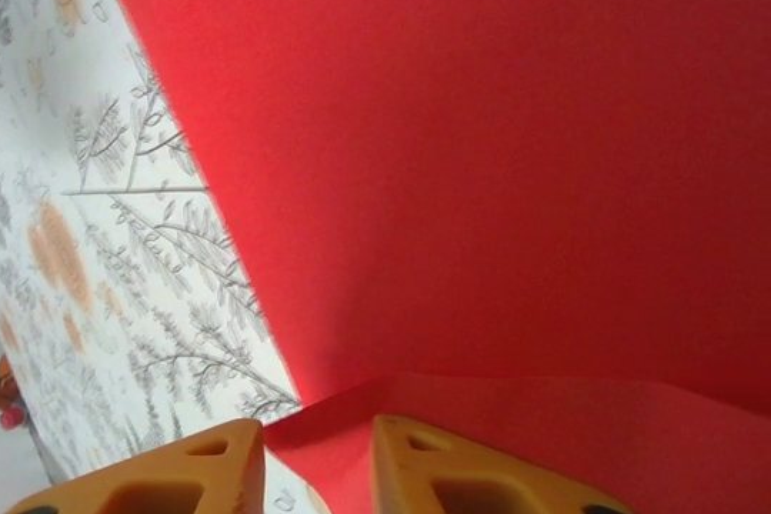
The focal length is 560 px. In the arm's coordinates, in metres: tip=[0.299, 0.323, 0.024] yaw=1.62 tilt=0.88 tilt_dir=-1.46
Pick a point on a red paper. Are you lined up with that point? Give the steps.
Red paper: at (683, 456)
Where the gripper would land, going straight down: (318, 445)
Offset right in the picture ≈ 0.044 m
Offset up in the picture ≈ 0.030 m
Picture right, in the arm's axes = (cos(yaw), sin(yaw)) = (cos(1.62), sin(1.62)) = (-0.049, 0.999)
Picture up, in the arm's axes = (-sin(yaw), cos(yaw)) = (-0.999, -0.049)
Move = offset right × picture right + offset up × picture up = 0.044 × (-0.049, 0.999) + 0.030 × (-0.999, -0.049) = (-0.032, 0.042) m
Target = tip + move = (0.299, 0.323) + (-0.032, 0.042) = (0.267, 0.365) m
Distance to move = √((-0.032)² + 0.042²) = 0.053 m
Lined up (within 0.02 m)? 0.053 ≥ 0.02, so no
